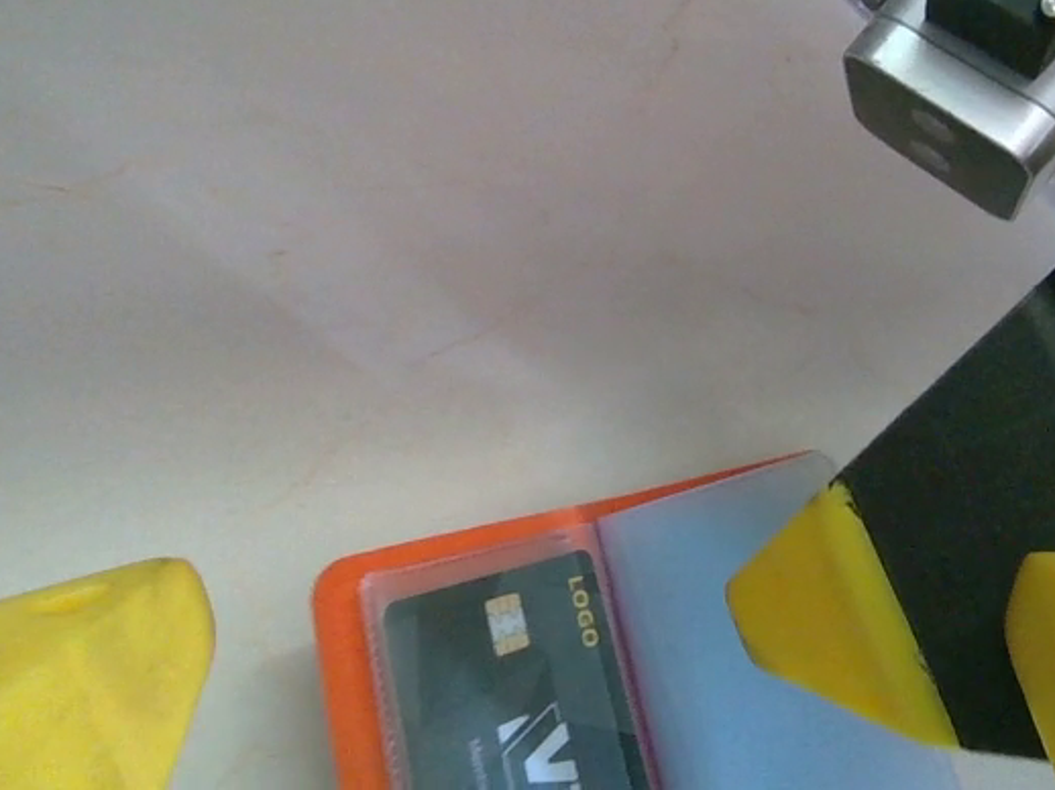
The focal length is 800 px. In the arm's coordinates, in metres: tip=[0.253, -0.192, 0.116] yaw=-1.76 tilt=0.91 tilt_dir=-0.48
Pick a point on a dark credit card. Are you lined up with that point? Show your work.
Dark credit card: pixel (504, 666)
Spot straight below the gripper: (477, 618)
Gap right in the image: about 0.007 m
Gap up in the image: about -0.009 m
Image right, in the arm's axes = (cos(yaw), sin(yaw)) = (cos(-1.76), sin(-1.76)) = (-0.188, -0.982)
Image up, in the arm's axes = (-sin(yaw), cos(yaw)) = (0.982, -0.188)
Move = gap right * image right + gap up * image up = 0.007 * (-0.188, -0.982) + (-0.009) * (0.982, -0.188) = (-0.010, -0.005) m
Target = tip + move = (0.253, -0.192) + (-0.010, -0.005) = (0.243, -0.197) m
Distance to move = sqrt((-0.010)^2 + (-0.005)^2) = 0.011 m
Lined up (within 0.02 m)? 0.011 < 0.02, so yes
